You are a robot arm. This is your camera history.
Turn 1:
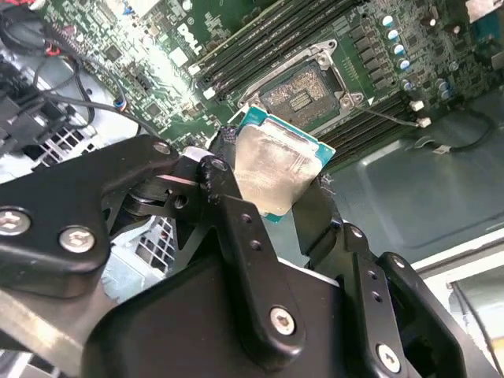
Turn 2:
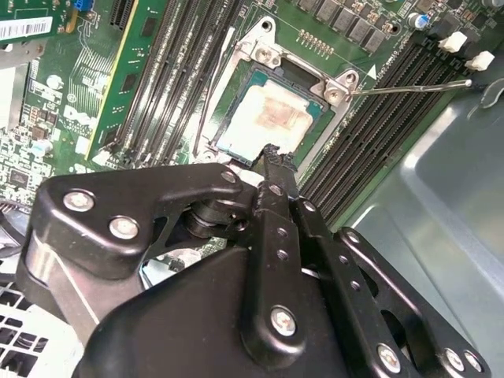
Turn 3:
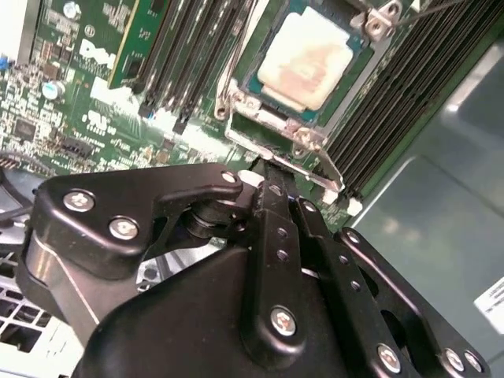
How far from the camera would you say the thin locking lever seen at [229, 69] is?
approximately 0.176 metres
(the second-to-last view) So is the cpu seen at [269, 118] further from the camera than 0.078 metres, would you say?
yes
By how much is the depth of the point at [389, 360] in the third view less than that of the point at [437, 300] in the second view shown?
0.082 metres
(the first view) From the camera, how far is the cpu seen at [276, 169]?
approximately 0.147 metres
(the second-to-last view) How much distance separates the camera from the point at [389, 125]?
approximately 0.193 metres
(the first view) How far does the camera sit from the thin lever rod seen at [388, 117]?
approximately 0.298 metres
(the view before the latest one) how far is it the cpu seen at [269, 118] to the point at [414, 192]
approximately 0.100 metres
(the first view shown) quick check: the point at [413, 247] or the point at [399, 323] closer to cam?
the point at [399, 323]
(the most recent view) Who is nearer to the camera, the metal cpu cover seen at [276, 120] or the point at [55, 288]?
the point at [55, 288]
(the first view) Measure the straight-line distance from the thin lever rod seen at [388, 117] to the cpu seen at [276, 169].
approximately 0.202 metres
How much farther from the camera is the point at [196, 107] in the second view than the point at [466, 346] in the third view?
0.098 metres
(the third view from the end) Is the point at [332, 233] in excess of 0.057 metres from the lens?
yes
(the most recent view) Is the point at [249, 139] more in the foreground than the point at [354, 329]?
no
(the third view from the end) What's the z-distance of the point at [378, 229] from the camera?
approximately 0.255 metres
